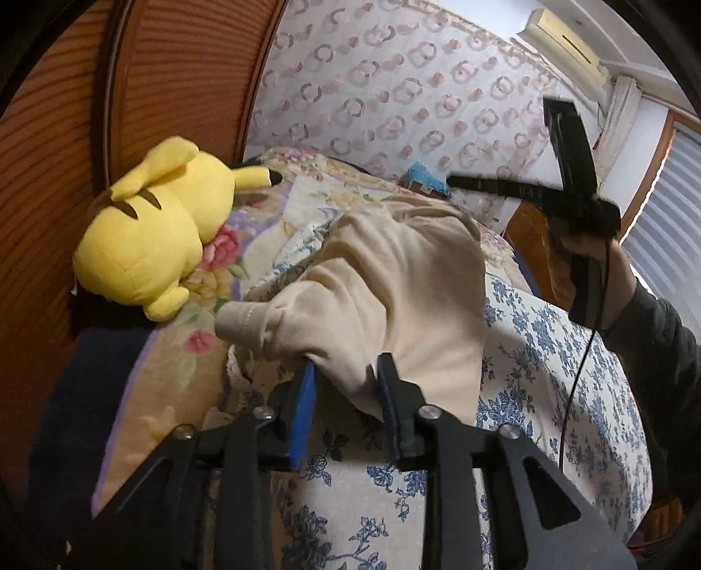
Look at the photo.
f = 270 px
Prompt: Measure pixel (483, 113) to the blue-flowered sheet at (547, 373), straight line. Give it in feet.
Response: 6.5 feet.

Prompt: distance from camera to pixel (243, 314), in feet?
Response: 0.4 feet.

